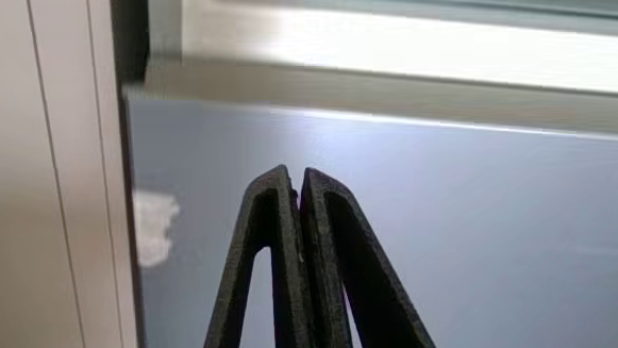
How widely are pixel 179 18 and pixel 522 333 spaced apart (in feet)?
1.565

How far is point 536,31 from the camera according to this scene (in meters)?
0.609

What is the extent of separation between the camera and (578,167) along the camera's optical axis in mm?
615

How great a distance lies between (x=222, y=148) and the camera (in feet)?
1.920

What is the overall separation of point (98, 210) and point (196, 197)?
17.6cm

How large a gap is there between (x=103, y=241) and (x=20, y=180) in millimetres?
115

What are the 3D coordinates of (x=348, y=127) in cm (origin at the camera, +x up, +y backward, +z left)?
(3.7, -57.7, -3.0)

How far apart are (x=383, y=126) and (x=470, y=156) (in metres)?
0.083

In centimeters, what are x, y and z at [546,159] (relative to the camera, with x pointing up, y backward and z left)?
(1.1, -60.8, -19.8)

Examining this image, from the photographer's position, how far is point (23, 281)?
798mm

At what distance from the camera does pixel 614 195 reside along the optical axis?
63.5 centimetres

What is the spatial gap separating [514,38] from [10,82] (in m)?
0.457

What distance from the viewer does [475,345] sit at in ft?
2.477

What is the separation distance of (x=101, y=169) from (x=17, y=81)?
12.2cm

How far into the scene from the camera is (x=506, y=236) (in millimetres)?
660

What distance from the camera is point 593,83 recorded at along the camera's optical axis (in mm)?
637

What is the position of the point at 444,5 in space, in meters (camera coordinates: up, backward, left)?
(0.144, -0.622, -0.114)

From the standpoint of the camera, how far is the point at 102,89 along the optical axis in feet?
2.113
